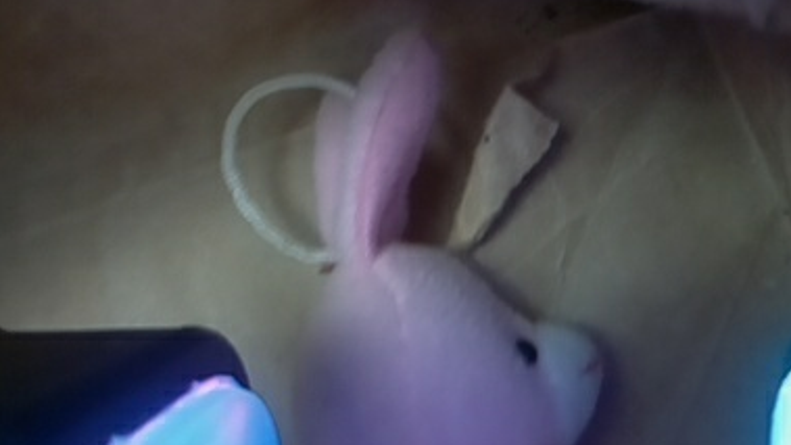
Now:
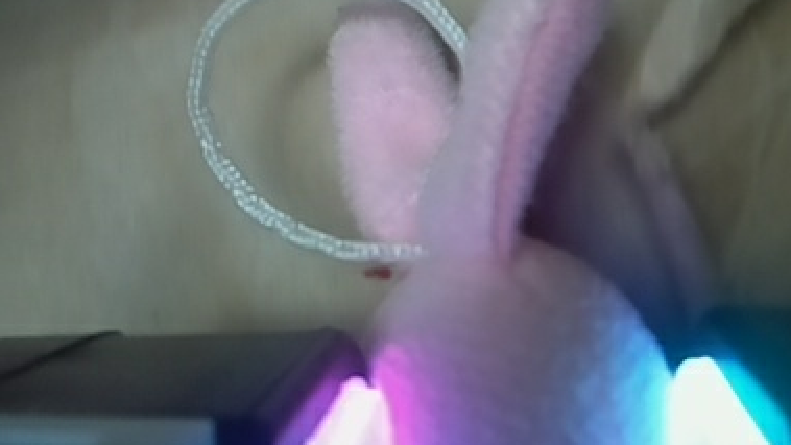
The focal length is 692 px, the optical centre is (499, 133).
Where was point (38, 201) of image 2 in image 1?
[69, 304]
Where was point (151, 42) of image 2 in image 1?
[145, 191]
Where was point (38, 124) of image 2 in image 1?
[68, 249]
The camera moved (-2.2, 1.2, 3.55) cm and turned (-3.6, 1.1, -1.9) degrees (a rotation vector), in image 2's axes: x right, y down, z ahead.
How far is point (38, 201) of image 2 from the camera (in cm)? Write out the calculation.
Same point in image 1: (69, 304)
Lens distortion: too large to triangulate
Depth by eye ≈ 8.3 cm
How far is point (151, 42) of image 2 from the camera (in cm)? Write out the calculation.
Same point in image 1: (145, 191)
Lens distortion: small
With the camera's turn undone = (145, 191) rotated by (3.6, -1.1, 1.9) degrees = (128, 136)
Shift in y = 136 - 42 = 94 px
Pixels from centre = 136 - 133 = 3 px
Depth = (focal length * move down - pixels from centre * move ahead) / shift = (692 * 1.2 - 3 * 3.55) / 94 = (830.4 - 10.65) / 94 = 819.75 / 94 = 8.7 cm
